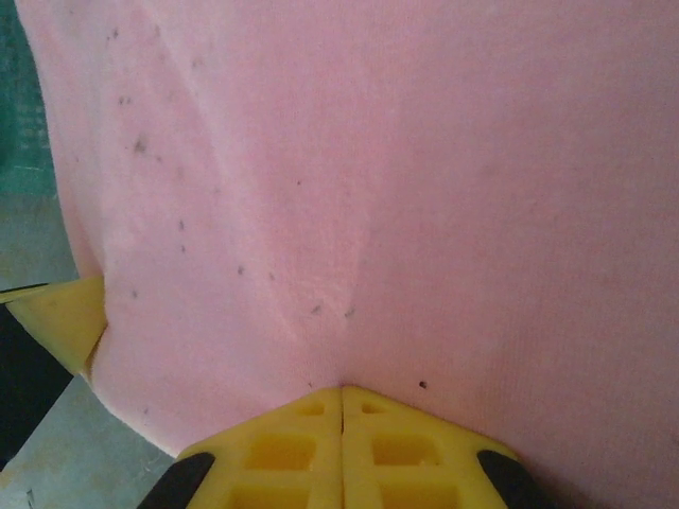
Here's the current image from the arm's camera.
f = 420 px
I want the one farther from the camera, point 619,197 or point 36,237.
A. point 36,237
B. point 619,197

A

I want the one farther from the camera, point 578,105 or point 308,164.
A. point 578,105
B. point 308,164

B

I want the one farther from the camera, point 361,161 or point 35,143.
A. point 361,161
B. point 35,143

B

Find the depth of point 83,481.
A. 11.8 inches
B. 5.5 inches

A

